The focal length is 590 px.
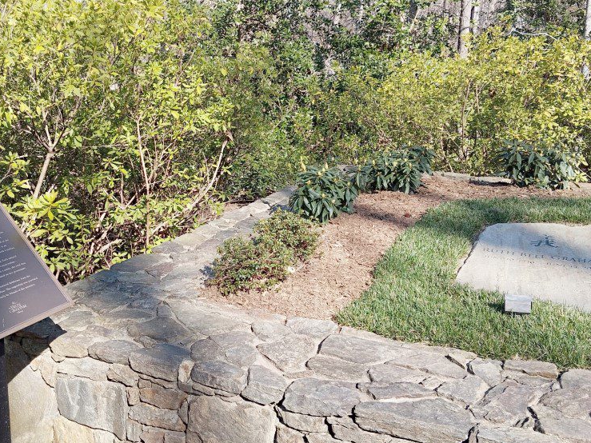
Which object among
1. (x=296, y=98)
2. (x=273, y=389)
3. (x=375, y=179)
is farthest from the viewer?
(x=296, y=98)

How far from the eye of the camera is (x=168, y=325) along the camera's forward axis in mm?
3407

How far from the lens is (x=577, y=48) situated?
715 cm

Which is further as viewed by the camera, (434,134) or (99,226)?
(434,134)

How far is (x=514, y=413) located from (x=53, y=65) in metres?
3.30

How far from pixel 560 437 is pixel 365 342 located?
41.5 inches

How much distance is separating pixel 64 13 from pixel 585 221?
419cm

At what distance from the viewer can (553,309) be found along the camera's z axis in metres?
3.46

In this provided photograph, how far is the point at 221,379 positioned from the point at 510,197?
3.80 metres

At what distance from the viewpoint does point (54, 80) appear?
3788 millimetres

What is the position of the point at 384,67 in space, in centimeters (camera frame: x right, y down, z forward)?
(134, -233, 894)

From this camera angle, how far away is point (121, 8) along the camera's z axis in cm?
396

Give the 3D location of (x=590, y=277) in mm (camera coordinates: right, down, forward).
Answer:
(1899, 361, 3911)

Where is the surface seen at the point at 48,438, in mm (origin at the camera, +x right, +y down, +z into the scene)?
(-1449, 1272, 3449)

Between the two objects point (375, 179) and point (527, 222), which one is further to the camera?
point (375, 179)

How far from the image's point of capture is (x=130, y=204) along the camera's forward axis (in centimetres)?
509

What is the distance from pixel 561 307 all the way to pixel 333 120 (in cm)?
519

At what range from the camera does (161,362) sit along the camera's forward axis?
9.95 feet

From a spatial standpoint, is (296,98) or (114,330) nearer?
(114,330)

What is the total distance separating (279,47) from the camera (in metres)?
9.01

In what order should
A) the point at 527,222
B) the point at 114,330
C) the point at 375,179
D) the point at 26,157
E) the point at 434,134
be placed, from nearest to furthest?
the point at 114,330 < the point at 26,157 < the point at 527,222 < the point at 375,179 < the point at 434,134

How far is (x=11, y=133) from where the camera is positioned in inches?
159

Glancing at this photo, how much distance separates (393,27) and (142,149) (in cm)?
580
